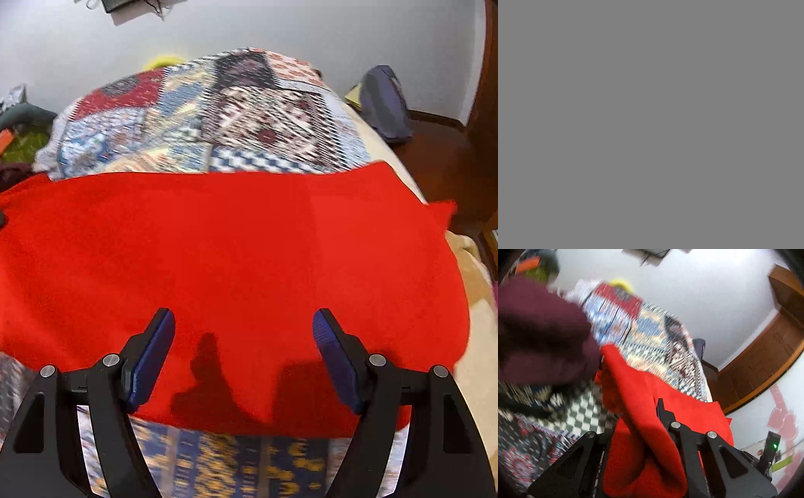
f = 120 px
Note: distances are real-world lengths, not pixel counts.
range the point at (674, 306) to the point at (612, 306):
101 cm
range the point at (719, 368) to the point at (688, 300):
144 cm
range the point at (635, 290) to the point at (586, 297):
92 cm
